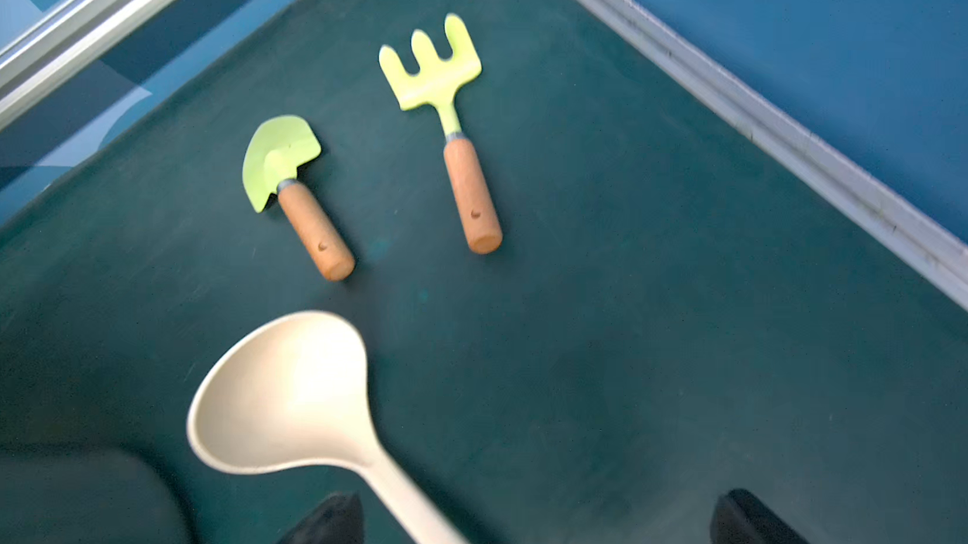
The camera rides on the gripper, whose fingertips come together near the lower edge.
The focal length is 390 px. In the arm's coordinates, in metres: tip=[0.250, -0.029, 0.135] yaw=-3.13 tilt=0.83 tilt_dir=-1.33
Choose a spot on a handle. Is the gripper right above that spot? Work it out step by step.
Handle: at (431, 530)
Spot straight below the gripper: (588, 483)
Offset right in the picture ~ -0.082 m
Offset up in the picture ~ -0.022 m
Picture right, in the arm's axes = (cos(yaw), sin(yaw)) = (cos(-3.13), sin(-3.13)) = (-1.000, -0.012)
Picture up, in the arm's axes = (-sin(yaw), cos(yaw)) = (0.012, -1.000)
Move = offset right * picture right + offset up * picture up = -0.082 * (-1.000, -0.012) + (-0.022) * (0.012, -1.000) = (0.082, 0.023) m
Target = tip + move = (0.250, -0.029) + (0.082, 0.023) = (0.332, -0.006) m
Length of the move = sqrt(0.082**2 + 0.023**2) = 0.085 m
Lined up (within 0.02 m)? 0.085 >= 0.02, so no
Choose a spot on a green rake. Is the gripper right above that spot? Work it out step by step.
Green rake: at (448, 100)
Spot straight below the gripper: (588, 483)
Offset right in the picture ~ -0.099 m
Offset up in the picture ~ 0.262 m
Picture right, in the arm's axes = (cos(yaw), sin(yaw)) = (cos(-3.13), sin(-3.13)) = (-1.000, -0.012)
Picture up, in the arm's axes = (-sin(yaw), cos(yaw)) = (0.012, -1.000)
Move = offset right * picture right + offset up * picture up = -0.099 * (-1.000, -0.012) + 0.262 * (0.012, -1.000) = (0.102, -0.261) m
Target = tip + move = (0.250, -0.029) + (0.102, -0.261) = (0.352, -0.290) m
Length of the move = sqrt(0.102**2 + (-0.261)**2) = 0.280 m
Lined up (within 0.02 m)? 0.280 >= 0.02, so no
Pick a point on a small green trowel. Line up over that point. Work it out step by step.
Small green trowel: at (284, 166)
Spot straight below the gripper: (588, 483)
Offset right in the picture ~ -0.238 m
Offset up in the picture ~ 0.221 m
Picture right, in the arm's axes = (cos(yaw), sin(yaw)) = (cos(-3.13), sin(-3.13)) = (-1.000, -0.012)
Picture up, in the arm's axes = (-sin(yaw), cos(yaw)) = (0.012, -1.000)
Move = offset right * picture right + offset up * picture up = -0.238 * (-1.000, -0.012) + 0.221 * (0.012, -1.000) = (0.241, -0.218) m
Target = tip + move = (0.250, -0.029) + (0.241, -0.218) = (0.491, -0.247) m
Length of the move = sqrt(0.241**2 + (-0.218)**2) = 0.325 m
Already lined up (within 0.02 m)? 0.325 >= 0.02, so no
